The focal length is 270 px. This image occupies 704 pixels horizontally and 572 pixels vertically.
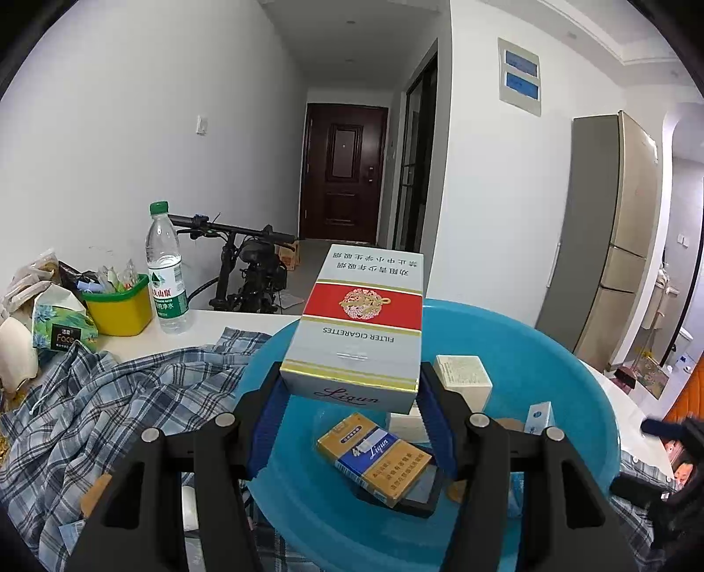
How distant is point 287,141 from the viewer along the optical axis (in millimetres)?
2594

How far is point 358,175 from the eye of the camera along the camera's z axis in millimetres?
3715

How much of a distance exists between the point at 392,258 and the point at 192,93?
1313mm

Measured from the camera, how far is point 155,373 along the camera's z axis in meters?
0.263

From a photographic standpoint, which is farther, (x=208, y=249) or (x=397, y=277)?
(x=208, y=249)

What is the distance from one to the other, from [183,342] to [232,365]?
0.131 metres

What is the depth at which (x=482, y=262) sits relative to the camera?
4.944 feet

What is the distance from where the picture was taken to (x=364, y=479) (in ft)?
0.567

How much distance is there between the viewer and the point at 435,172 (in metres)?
1.462

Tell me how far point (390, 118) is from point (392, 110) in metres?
0.119

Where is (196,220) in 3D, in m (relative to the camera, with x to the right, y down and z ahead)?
(-0.467, -0.230, 0.697)

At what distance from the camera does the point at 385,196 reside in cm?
351.6

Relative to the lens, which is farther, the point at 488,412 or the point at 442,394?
the point at 488,412

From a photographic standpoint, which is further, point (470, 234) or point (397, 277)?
point (470, 234)

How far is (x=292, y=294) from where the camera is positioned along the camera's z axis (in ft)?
7.671

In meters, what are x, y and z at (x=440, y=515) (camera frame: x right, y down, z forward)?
(0.077, 0.189, 0.167)

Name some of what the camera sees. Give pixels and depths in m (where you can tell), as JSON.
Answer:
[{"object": "yellow bin", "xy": [119, 304], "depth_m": 0.325}, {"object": "water bottle", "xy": [166, 269]}, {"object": "tissue pack", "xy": [62, 326]}, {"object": "light blue box", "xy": [539, 418], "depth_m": 0.178}, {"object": "blue basin", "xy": [568, 370], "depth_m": 0.218}, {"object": "yellow-blue cigarette pack", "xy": [374, 458], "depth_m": 0.190}]

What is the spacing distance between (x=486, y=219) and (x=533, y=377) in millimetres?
1384
